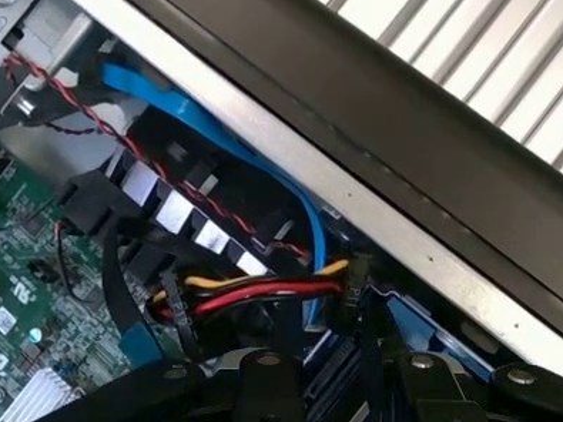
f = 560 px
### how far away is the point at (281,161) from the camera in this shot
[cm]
16.4 centimetres, roughly.

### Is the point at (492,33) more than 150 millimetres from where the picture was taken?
yes

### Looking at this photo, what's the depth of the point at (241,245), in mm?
234 millimetres from the camera.

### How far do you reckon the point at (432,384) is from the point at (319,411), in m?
The distance is about 0.084 metres.

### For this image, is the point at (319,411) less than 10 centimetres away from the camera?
no

